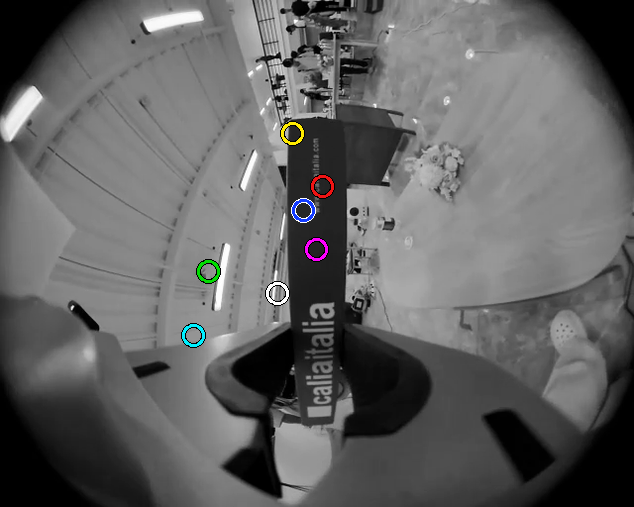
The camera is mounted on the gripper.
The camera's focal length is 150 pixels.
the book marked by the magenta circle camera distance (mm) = 83
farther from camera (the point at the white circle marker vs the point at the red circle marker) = point at the white circle marker
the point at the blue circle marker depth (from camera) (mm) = 80
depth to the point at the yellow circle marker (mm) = 76
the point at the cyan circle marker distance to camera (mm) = 1713
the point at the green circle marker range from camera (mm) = 2177
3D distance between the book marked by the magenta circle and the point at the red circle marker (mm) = 35
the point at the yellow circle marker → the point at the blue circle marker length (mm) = 50
